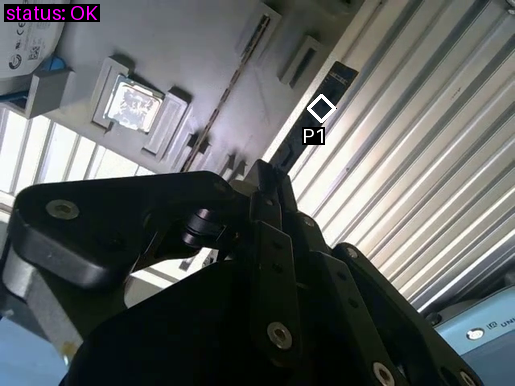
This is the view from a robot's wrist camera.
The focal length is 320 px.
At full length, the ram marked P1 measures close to 5.5 cm.
